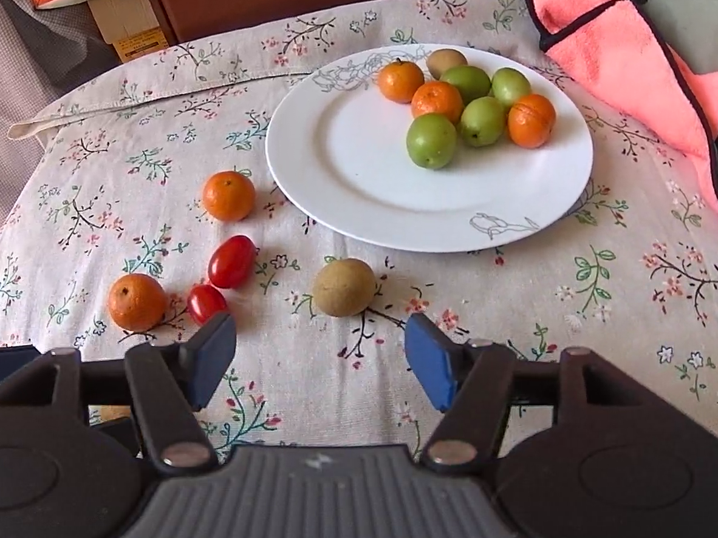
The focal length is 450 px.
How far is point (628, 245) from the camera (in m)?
0.20
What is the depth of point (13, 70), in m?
0.45
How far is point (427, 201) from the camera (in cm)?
24.0
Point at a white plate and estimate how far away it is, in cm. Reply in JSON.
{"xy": [339, 162], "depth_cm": 27.1}
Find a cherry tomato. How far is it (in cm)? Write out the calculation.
Location: (231, 263)
Edge pixels: (225, 288), (238, 235)
Apparent span = √((238 − 225)² + (288 − 235)²) = 55 px
Actual span ≈ 2.8 cm
Distance = focal length × actual span / apparent span = 450 × 2.8 / 55 = 22.9 cm
